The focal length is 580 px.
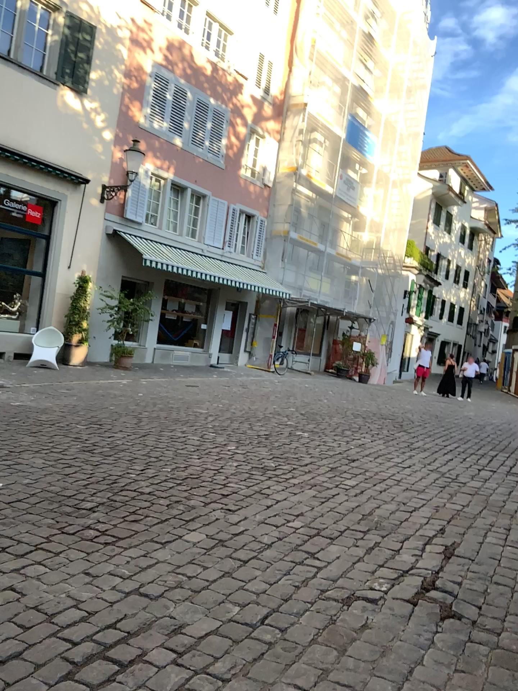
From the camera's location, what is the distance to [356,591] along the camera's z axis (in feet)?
9.64

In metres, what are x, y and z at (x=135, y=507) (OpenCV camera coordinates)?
(-0.86, 1.18, 4.01)

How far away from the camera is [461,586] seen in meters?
3.11

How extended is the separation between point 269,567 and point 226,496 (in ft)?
4.46

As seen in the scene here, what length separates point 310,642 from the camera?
2.41 metres

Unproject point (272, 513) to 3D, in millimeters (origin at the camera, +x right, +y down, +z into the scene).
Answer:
(105, 1269, 4184)

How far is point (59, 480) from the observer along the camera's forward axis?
4.48m

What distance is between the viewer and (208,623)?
250 centimetres

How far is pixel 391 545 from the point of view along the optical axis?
3.69 m

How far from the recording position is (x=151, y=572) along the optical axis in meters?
2.98

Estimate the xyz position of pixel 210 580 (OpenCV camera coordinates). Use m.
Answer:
(-0.24, 1.23, 2.94)

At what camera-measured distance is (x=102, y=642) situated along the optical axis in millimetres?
2293

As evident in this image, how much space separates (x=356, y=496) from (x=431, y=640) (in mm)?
2323

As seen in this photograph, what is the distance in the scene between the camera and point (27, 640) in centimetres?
228
